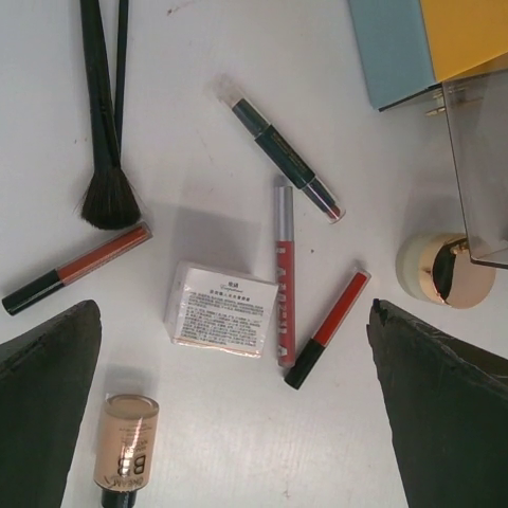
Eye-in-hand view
Input: If someone wants to set a spoon beside the round gold compact on the side opposite the gripper, which side, right or left, in the camera's view should they use?
Output: right
Input: Would light from a torch held at the beige foundation bottle at 126,439 have to travel left or right across the picture to reach the round gold compact?
Output: right
Input: For the beige foundation bottle at 126,439 to stay on its side of the gripper but get farther away, must it move right or left in the camera's view?
Output: left
